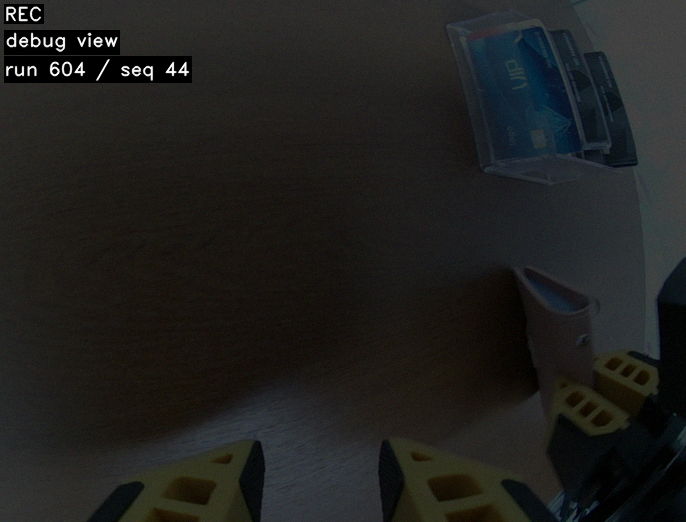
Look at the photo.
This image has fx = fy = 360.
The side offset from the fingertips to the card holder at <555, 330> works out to 12 centimetres right.
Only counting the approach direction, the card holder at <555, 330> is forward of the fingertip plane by 7 centimetres.
